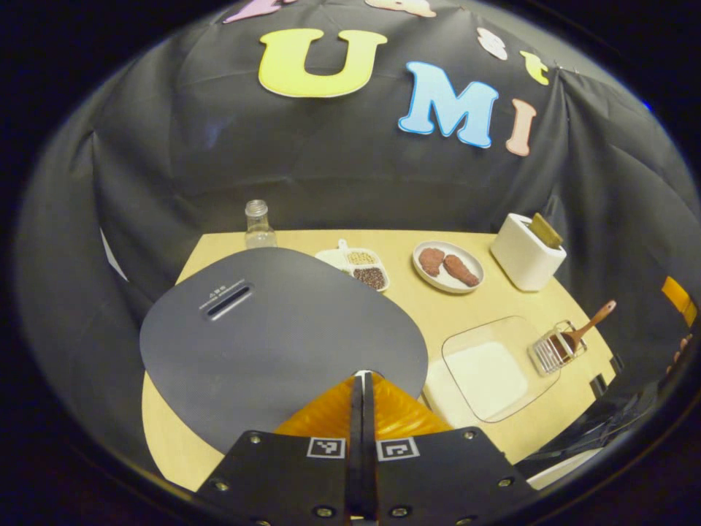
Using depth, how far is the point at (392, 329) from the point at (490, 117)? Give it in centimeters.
Around 89.0 centimeters
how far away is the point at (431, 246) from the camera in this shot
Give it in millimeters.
Around 674 millimeters
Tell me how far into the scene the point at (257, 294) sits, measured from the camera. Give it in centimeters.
Around 21.0 centimeters
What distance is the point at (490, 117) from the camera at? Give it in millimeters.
Around 567 millimeters
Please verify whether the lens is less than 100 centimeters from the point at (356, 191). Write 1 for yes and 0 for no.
1
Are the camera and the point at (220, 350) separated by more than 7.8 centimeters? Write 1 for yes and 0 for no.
1
